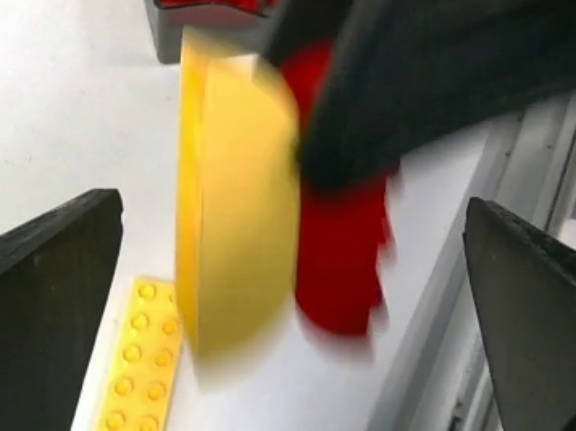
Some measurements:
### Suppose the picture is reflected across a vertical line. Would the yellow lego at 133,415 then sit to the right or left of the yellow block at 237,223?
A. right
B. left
A

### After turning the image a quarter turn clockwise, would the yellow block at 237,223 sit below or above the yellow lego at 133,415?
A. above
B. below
B

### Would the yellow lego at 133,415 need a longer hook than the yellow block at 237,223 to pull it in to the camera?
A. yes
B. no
A

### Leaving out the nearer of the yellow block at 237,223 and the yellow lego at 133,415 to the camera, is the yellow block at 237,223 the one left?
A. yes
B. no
B

